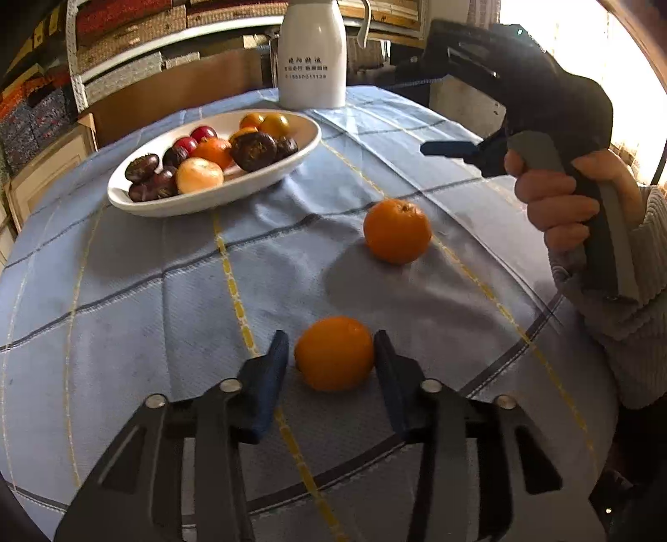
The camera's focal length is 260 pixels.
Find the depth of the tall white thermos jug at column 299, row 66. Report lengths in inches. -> 14 inches
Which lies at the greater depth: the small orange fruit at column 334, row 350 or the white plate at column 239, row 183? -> the white plate
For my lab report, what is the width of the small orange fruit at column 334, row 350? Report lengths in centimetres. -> 4 centimetres
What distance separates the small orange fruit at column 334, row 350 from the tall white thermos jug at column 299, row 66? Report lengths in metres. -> 0.48 metres
